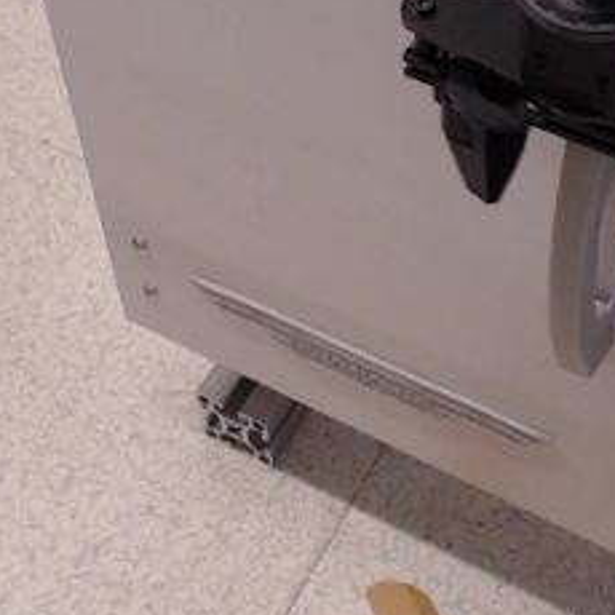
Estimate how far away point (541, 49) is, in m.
0.393
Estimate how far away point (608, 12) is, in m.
0.362
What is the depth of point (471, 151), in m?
0.442
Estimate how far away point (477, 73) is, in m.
0.427
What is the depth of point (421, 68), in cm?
44.0
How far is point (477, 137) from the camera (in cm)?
43.5
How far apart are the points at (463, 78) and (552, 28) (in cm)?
6.4
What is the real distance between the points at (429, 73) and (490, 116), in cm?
2.3
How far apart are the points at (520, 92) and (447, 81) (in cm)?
1.9
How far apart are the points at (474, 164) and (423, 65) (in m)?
0.032
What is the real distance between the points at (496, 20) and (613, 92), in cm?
4.3
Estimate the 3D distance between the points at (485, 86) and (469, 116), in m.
0.009
